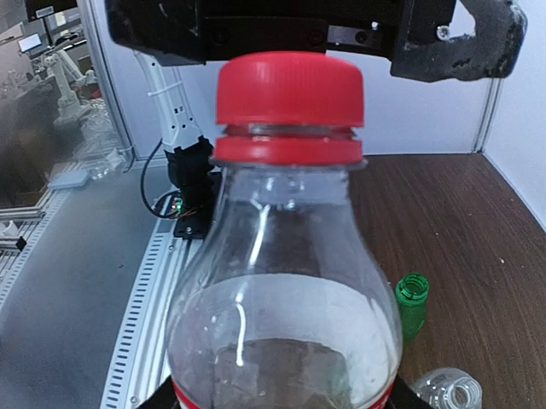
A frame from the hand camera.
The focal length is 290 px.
If you measured straight from the point at 159,135 to the point at 423,74 with a ruler, what would you get, in cm? Round it.
73 cm
Estimate depth: the point at 423,74. I need it in cm. Round it.
8 cm
What's the distance to the point at 160,118 from the camera position, in cm? Round it.
44 cm
the depth at the point at 49,140, in cm? Round it.
113 cm
